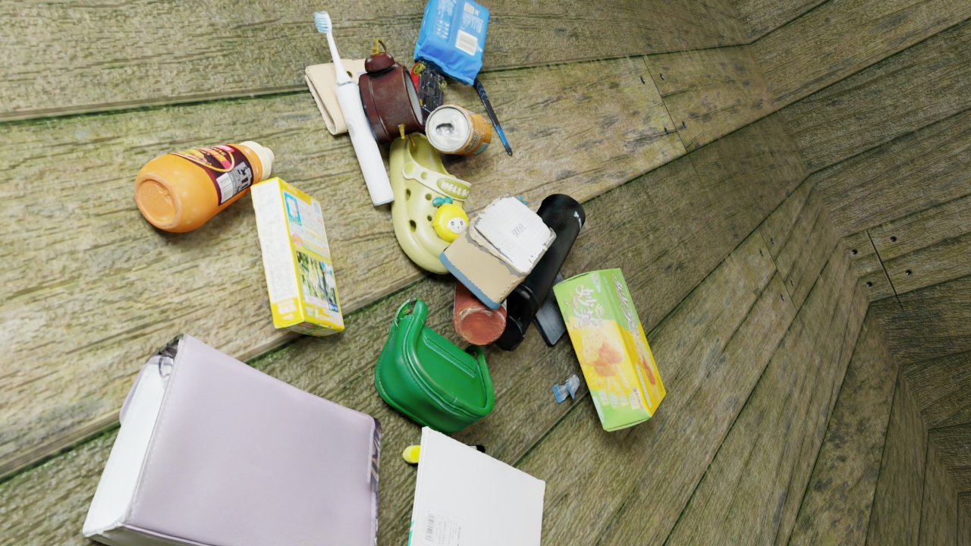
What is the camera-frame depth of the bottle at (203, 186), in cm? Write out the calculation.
Opposite edges: (134, 199), (271, 171)
Real size across the line of sight ≈ 12.8 cm
Size in the image = √((271 - 134)² + (199 - 171)²) = 140 px
Focal length ≈ 700 px
Depth = focal length × real size / size in the image = 700 × 12.8 / 140 = 64.0 cm
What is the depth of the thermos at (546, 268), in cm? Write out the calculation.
Opposite edges: (569, 196), (501, 349)
Real size across the line of sight ≈ 22.4 cm
Size in the image = √((569 - 501)² + (349 - 196)²) = 167 px
Depth = focal length × real size / size in the image = 700 × 22.4 / 167 = 93.9 cm
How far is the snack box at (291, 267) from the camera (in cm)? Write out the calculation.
Opposite edges: (281, 179), (310, 335)
Real size across the line of sight ≈ 15.1 cm
Size in the image = √((310 - 281)² + (335 - 179)²) = 159 px
Depth = focal length × real size / size in the image = 700 × 15.1 / 159 = 66.5 cm
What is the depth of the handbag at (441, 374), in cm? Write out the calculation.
Opposite edges: (390, 324), (493, 408)
Real size across the line of sight ≈ 14.3 cm
Size in the image = √((493 - 390)² + (408 - 324)²) = 133 px
Depth = focal length × real size / size in the image = 700 × 14.3 / 133 = 75.3 cm
